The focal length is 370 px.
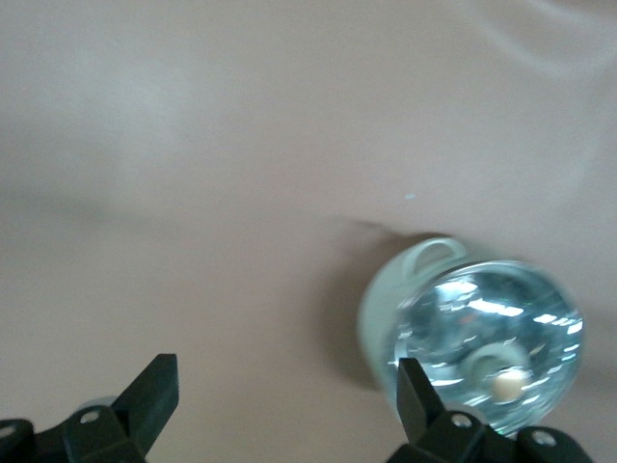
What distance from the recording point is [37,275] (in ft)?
1.72

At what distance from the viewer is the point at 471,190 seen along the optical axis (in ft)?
1.77

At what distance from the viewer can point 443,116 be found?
518 millimetres

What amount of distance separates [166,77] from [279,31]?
0.16 meters

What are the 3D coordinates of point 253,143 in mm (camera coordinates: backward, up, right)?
(-509, 126, -80)

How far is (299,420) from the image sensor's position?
1.945 ft

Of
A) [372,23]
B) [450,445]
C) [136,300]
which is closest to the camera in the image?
[450,445]

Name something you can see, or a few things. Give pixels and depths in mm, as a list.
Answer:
- pot (386, 313): 451 mm

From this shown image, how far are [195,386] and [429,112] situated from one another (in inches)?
20.88

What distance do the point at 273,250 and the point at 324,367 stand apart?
0.660 feet

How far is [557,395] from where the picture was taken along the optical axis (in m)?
0.47

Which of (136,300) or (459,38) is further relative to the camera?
(136,300)

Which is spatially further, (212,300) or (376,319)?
(212,300)

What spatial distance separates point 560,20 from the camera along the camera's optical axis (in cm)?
50.3

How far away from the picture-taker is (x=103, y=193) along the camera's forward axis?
0.51 metres

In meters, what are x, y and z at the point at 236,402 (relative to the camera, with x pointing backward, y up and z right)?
(-0.580, -0.260, -0.117)

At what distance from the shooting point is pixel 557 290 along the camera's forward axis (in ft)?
1.40

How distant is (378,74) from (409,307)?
309 mm
